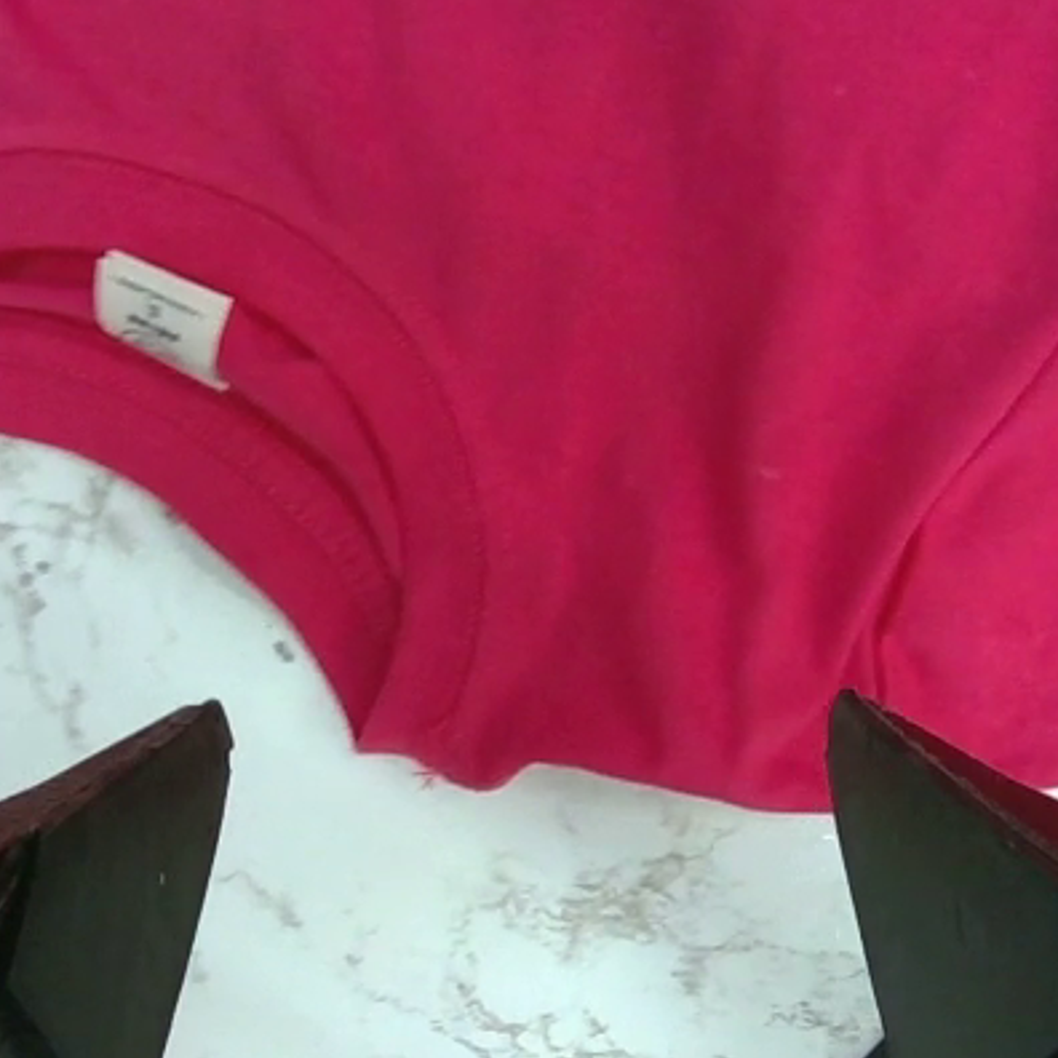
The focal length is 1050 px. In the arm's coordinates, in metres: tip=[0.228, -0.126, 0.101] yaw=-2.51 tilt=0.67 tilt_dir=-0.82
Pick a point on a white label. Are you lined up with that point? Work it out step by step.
White label: pixel (153, 308)
Spot straight below the gripper: (563, 593)
Gap right in the picture ≈ -0.086 m
Gap up in the picture ≈ 0.062 m
Picture right, in the arm's axes = (cos(yaw), sin(yaw)) = (cos(-2.51), sin(-2.51)) = (-0.807, -0.590)
Picture up, in the arm's axes = (-sin(yaw), cos(yaw)) = (0.590, -0.807)
Move = gap right × picture right + gap up × picture up = -0.086 × (-0.807, -0.590) + 0.062 × (0.590, -0.807) = (0.106, 0.001) m
New position = tip + move = (0.228, -0.126) + (0.106, 0.001) = (0.334, -0.125) m
Distance to move = √(0.106² + 0.001²) = 0.106 m
Lined up (within 0.02 m)? 0.106 ≥ 0.02, so no
